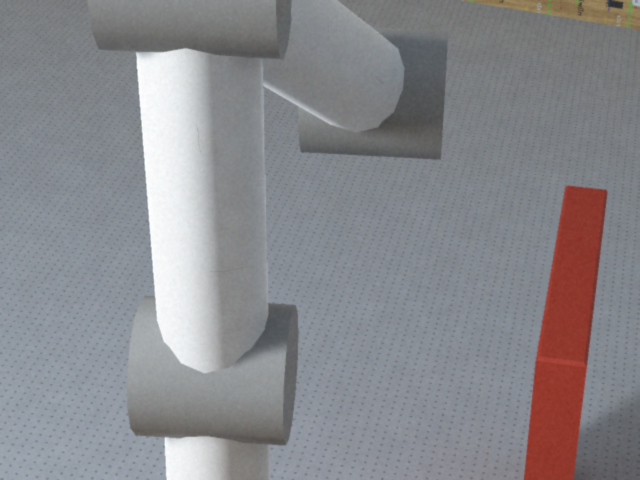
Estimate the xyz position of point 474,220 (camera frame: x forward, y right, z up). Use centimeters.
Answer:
(305.5, 30.9, 3.9)

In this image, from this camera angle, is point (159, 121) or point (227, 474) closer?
point (159, 121)

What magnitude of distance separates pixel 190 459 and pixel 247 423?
0.051m

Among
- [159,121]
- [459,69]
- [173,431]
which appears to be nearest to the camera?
[159,121]

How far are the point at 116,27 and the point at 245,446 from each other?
27.7 centimetres

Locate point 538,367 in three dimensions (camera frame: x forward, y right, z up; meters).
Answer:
(1.783, 0.255, -0.149)

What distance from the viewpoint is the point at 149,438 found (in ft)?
7.970

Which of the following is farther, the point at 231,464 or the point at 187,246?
the point at 231,464

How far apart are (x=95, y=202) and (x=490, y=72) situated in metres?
1.099

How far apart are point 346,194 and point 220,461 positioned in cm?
229.0

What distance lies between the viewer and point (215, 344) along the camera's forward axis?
32.33 inches

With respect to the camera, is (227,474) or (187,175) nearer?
(187,175)

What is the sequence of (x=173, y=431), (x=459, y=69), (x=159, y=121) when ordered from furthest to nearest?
(x=459, y=69) → (x=173, y=431) → (x=159, y=121)

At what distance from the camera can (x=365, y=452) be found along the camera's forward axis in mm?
2405

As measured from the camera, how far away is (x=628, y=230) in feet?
9.933

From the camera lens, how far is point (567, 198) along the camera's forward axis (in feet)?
6.940

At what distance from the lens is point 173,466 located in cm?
88.4

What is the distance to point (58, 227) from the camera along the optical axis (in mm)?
3010

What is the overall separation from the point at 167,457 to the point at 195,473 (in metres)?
0.027

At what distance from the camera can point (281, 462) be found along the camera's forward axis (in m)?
2.381

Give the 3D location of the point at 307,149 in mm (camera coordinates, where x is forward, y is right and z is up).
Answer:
(936, -8, 56)

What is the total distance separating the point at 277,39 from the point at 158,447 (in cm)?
177.6

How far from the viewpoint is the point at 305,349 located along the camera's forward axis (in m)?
2.652
